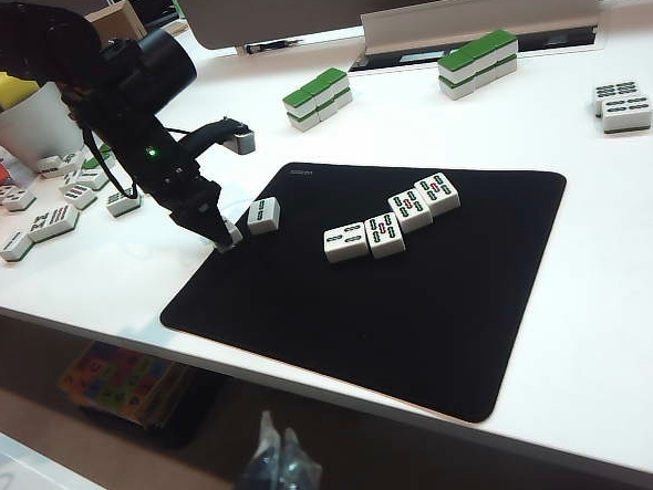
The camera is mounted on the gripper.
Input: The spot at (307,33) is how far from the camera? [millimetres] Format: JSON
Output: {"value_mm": 990}
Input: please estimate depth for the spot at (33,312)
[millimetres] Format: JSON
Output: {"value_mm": 637}
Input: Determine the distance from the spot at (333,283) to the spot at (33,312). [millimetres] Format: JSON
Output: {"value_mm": 401}
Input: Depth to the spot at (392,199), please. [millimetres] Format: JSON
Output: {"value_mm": 534}
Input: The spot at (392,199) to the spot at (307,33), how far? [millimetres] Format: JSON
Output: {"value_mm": 593}
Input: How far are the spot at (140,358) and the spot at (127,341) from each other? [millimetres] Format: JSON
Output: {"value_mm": 951}
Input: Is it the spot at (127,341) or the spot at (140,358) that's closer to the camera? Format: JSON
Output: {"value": "spot at (127,341)"}
